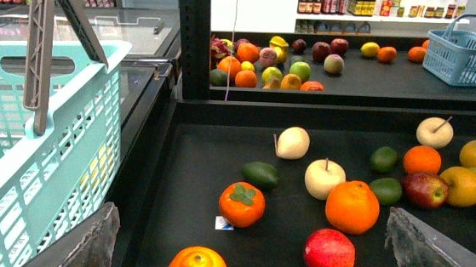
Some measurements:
is the orange persimmon thinner than 4 centimetres across
True or false? Answer: False.
Which sits in front relative to the camera, the orange persimmon or the teal basket? Answer: The teal basket.
How much distance lies between the teal basket at column 36, row 151 and the orange persimmon at column 242, row 204, point to point? Round it. Don't use digits. Answer: Forty-three centimetres.
